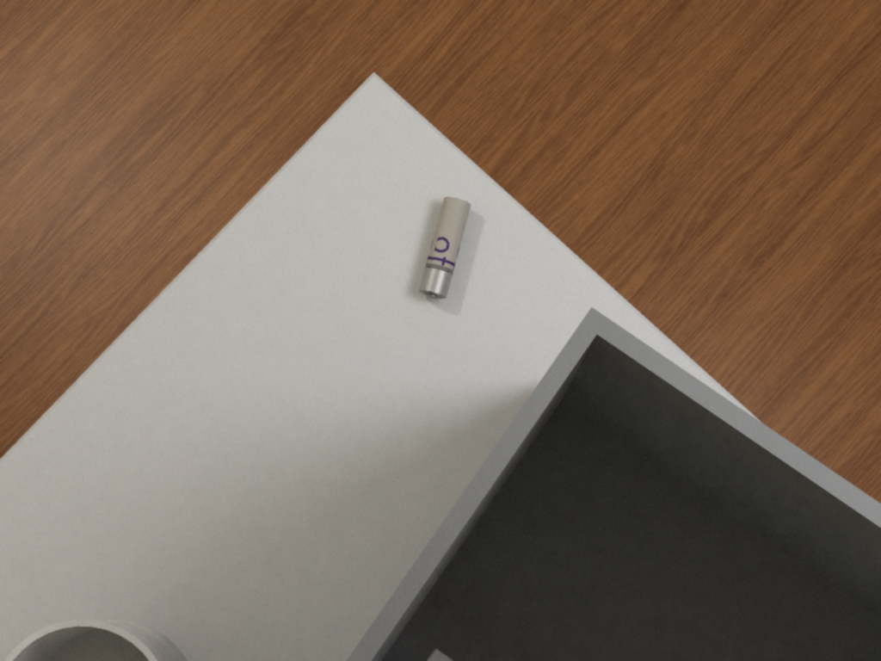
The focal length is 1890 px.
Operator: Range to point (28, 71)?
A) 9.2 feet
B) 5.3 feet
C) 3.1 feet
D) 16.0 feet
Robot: B)
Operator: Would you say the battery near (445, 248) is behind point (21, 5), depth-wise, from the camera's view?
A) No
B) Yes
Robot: A)
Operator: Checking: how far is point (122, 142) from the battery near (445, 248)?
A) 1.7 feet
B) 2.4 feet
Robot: B)
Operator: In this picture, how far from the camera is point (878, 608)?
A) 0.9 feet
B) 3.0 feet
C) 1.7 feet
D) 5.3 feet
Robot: B)
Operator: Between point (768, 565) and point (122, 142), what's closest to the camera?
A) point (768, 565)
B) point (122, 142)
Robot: A)
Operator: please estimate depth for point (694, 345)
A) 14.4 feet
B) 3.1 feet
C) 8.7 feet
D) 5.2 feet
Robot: D)
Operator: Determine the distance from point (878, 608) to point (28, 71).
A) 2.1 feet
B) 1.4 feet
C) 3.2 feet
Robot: C)
